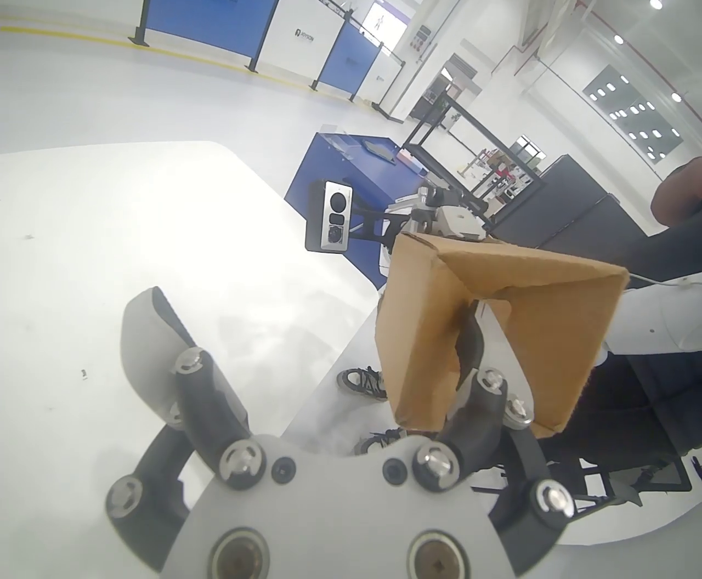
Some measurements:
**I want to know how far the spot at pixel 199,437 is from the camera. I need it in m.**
0.063 m

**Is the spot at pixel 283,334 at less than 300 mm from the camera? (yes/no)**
no

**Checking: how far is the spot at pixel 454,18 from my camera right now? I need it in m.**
3.967 m

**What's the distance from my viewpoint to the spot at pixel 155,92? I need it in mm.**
1907 mm

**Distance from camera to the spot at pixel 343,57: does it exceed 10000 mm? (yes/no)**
no

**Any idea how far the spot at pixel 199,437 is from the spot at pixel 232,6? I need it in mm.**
3984 mm

